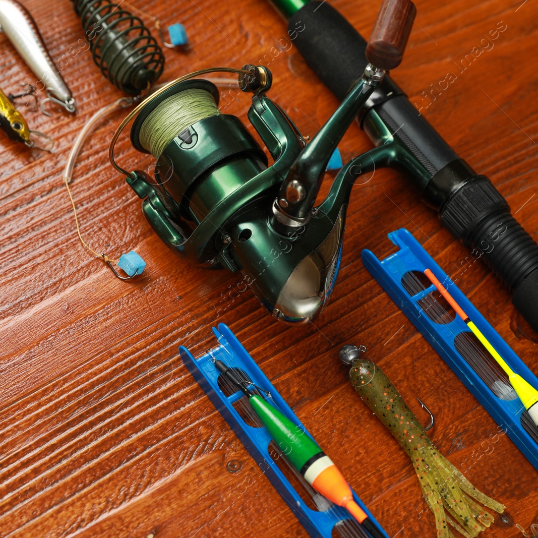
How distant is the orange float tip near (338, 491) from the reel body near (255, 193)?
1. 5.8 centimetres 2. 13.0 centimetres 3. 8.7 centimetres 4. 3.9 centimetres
2
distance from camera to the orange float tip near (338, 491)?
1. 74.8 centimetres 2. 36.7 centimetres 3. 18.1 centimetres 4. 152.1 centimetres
2
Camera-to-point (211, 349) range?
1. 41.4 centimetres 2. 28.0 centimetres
1
